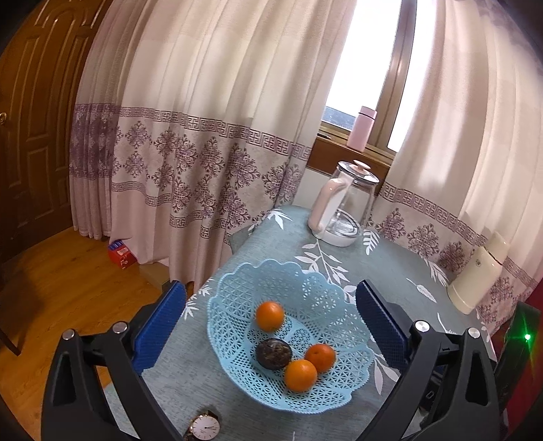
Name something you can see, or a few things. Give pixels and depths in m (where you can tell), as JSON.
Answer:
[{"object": "dark round fruit", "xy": [273, 353], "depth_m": 0.204}, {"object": "cream flask", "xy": [476, 276]}, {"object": "pink handle", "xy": [324, 201], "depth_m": 0.441}, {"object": "light blue lattice basket", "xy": [307, 293], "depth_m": 0.309}, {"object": "wristwatch", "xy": [203, 428]}]

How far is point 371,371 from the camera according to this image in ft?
0.747

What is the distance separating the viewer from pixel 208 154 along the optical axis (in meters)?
0.722

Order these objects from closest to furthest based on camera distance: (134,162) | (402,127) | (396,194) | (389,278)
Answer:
(389,278), (396,194), (402,127), (134,162)

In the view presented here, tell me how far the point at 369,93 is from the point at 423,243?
2.022 feet

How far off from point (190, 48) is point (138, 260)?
3.786ft

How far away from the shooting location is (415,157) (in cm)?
53.0

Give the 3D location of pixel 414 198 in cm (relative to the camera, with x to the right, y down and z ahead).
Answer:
(48.7, -7.7, 60.3)

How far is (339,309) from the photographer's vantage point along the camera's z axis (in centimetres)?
28.8

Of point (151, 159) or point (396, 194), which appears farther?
point (151, 159)

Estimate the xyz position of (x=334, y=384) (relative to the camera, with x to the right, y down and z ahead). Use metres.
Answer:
(0.075, 0.194, 0.187)

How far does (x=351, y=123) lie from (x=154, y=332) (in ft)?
2.941

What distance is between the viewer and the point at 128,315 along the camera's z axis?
80.3 cm

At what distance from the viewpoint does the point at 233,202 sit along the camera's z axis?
2.533 ft

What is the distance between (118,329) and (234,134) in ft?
2.325

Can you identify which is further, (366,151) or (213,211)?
(213,211)

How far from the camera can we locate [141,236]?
103.2 cm

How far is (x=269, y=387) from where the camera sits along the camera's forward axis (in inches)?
7.05
